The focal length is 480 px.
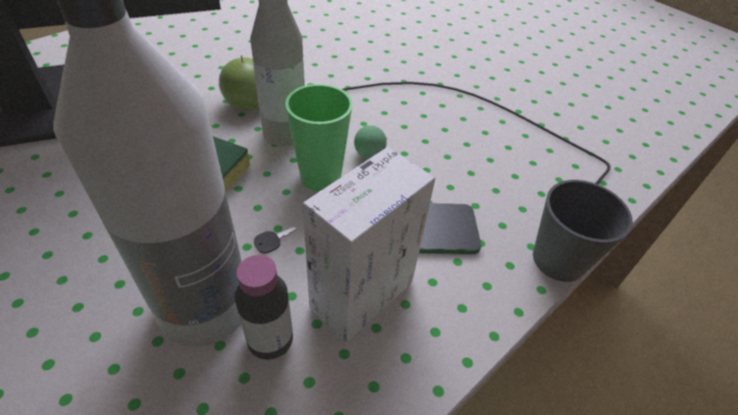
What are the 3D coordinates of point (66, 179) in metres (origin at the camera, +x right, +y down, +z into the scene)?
(-0.362, -0.033, 0.574)

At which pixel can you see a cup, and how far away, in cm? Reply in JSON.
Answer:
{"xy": [584, 218], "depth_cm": 52.2}

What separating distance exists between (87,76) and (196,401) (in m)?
0.281

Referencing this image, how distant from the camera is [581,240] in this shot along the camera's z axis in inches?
17.76

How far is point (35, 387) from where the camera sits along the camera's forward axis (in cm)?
41.0

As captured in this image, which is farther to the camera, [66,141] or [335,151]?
[335,151]

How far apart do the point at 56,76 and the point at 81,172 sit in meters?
0.522

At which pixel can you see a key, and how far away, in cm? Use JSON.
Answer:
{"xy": [270, 240], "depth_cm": 52.7}

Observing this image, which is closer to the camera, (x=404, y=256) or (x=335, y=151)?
(x=404, y=256)

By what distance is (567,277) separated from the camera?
1.667ft

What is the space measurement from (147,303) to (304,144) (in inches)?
8.81

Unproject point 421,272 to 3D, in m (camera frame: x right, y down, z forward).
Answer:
(0.056, 0.070, 0.513)

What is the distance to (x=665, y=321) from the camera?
1395 mm

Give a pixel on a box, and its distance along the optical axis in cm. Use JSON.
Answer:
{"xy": [365, 240], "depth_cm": 35.6}

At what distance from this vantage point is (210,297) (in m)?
0.397

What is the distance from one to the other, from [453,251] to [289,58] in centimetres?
28.6

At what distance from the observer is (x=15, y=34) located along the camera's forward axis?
0.571 meters

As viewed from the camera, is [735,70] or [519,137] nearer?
[519,137]

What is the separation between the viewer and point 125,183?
0.939ft

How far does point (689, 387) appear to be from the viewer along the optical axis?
1.264m
